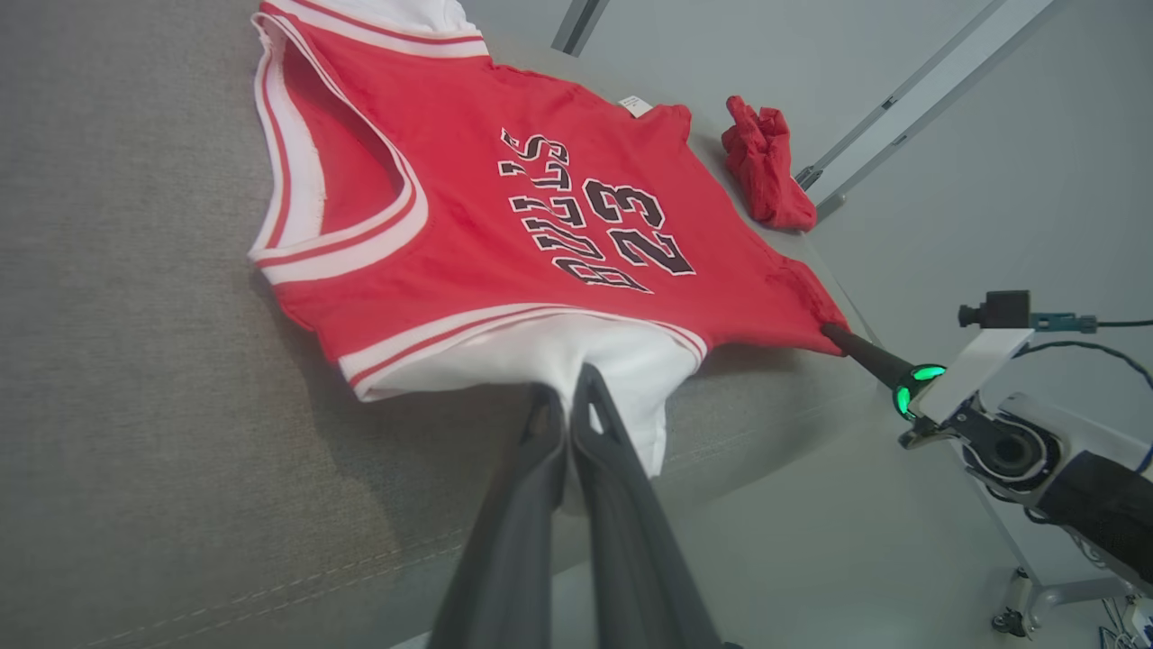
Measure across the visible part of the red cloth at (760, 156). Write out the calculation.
Actual size ≈ 16.0 cm
Endpoints: (741, 98), (784, 228)
Size in the image = √((784 - 741)² + (228 - 98)²) = 137 px
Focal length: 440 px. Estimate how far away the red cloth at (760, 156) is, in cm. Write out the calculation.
Distance from the camera = focal length · actual size / size in the image = 440 · 16.0 / 137 = 51.4 cm
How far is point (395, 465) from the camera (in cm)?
19.4
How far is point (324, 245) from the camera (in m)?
0.185
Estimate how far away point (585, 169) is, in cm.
34.8
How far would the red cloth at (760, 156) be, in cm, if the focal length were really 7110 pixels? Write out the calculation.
Distance from the camera = focal length · actual size / size in the image = 7110 · 16.0 / 137 = 830.4 cm
